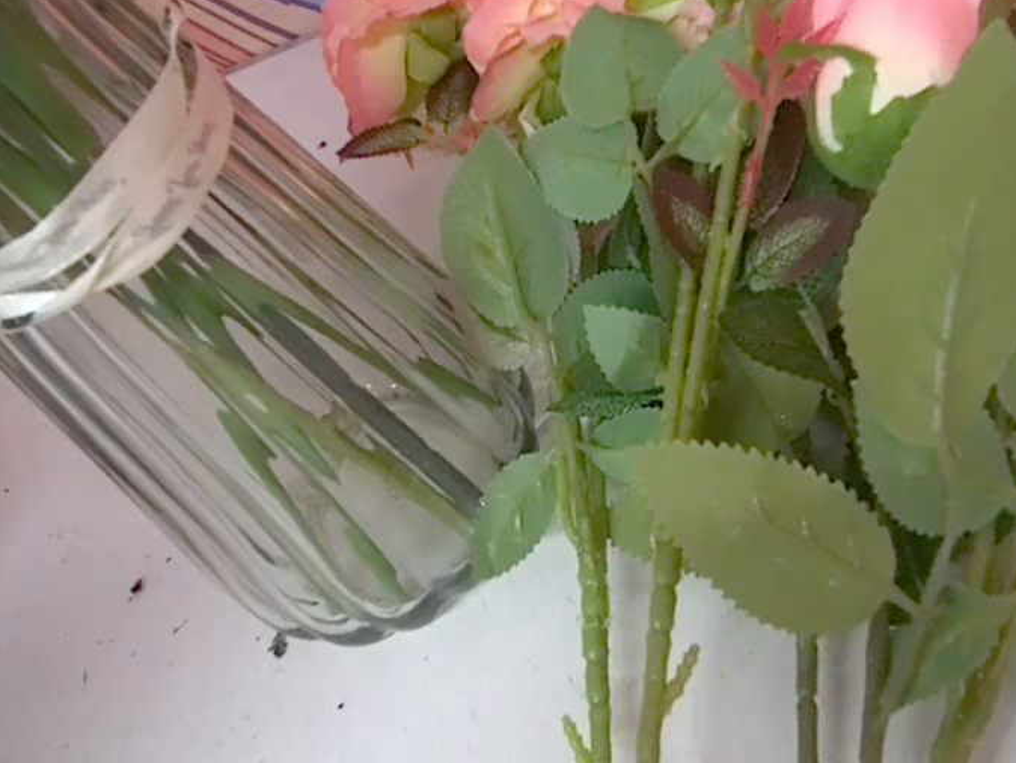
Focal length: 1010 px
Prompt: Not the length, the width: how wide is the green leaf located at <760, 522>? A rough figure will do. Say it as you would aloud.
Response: Three centimetres.

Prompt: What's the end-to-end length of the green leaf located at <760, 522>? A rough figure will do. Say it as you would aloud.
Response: Six centimetres.

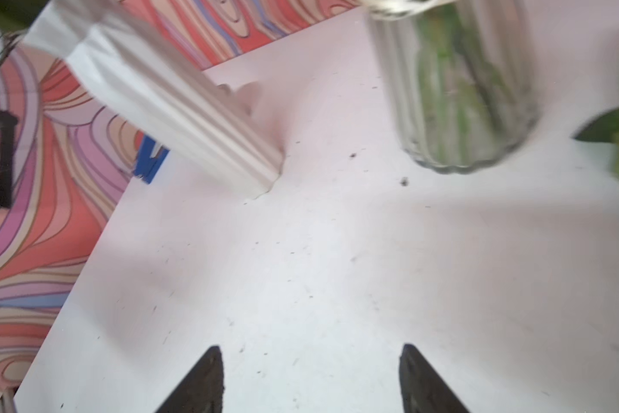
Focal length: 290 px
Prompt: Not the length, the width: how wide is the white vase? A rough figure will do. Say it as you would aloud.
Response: Eight centimetres.

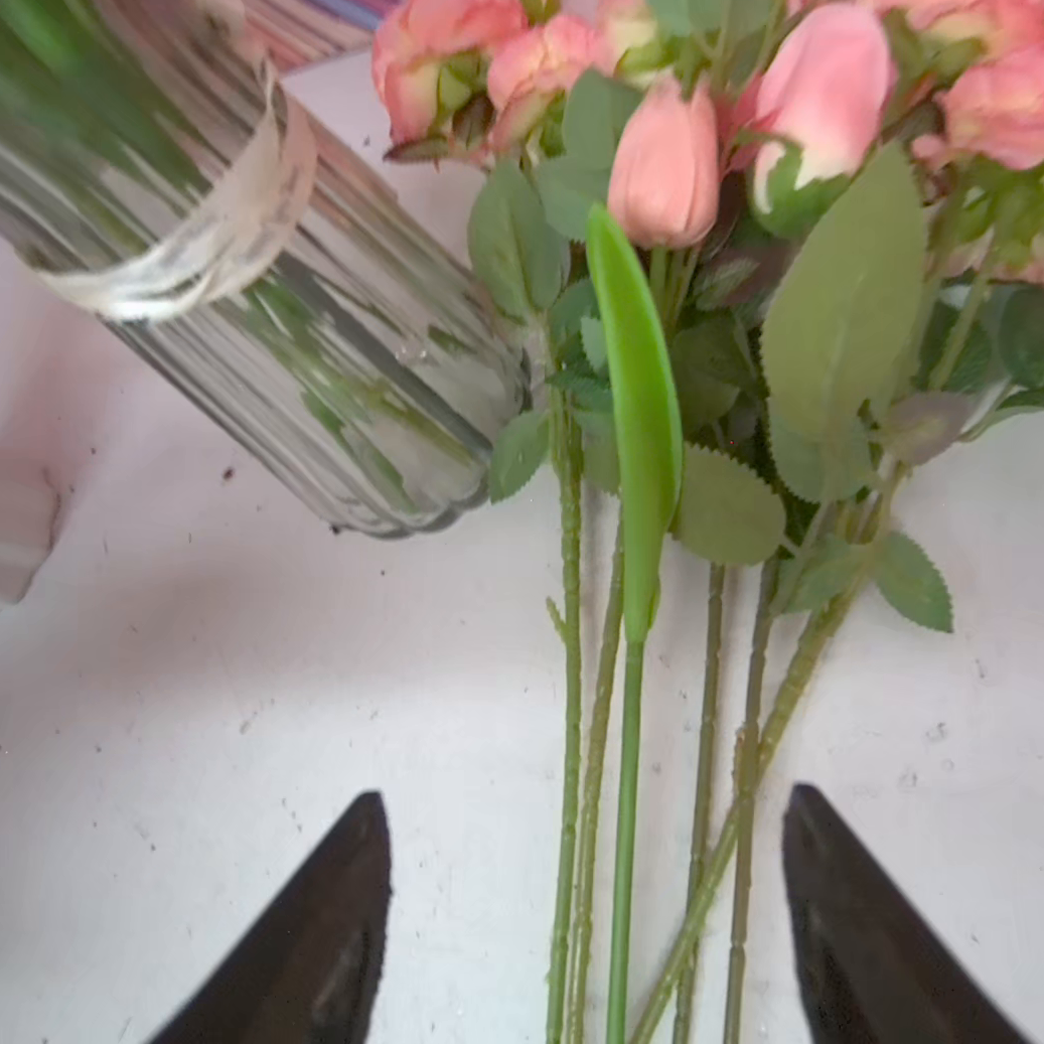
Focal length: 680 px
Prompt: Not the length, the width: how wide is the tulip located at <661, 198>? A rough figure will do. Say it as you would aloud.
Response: Three centimetres.

